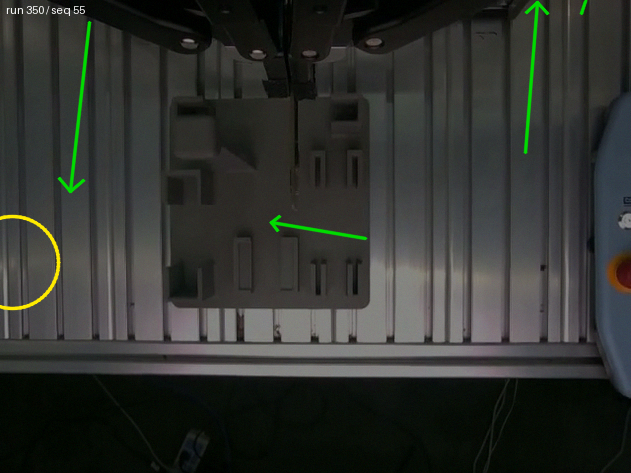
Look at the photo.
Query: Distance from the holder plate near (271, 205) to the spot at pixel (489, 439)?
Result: The spot at pixel (489, 439) and the holder plate near (271, 205) sit about 48.3 inches from each other.
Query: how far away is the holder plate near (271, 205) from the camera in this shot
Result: The distance between the lens and the holder plate near (271, 205) is 15.8 inches.
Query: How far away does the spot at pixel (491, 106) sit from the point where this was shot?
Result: The camera is separated from the spot at pixel (491, 106) by 15.7 inches.
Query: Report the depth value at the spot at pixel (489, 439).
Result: The distance between the lens and the spot at pixel (489, 439) is 48.3 inches.
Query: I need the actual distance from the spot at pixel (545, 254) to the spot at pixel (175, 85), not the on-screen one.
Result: The direct distance between the spot at pixel (545, 254) and the spot at pixel (175, 85) works out to 16.8 inches.
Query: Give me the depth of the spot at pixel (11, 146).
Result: Measured from the camera, the spot at pixel (11, 146) is 16.5 inches away.
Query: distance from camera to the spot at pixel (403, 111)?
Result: The spot at pixel (403, 111) has a depth from the camera of 15.8 inches.
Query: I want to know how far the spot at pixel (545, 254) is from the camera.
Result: The camera is separated from the spot at pixel (545, 254) by 15.9 inches.
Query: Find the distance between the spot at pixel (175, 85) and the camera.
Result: The spot at pixel (175, 85) lies at roughly 16.2 inches from the camera.
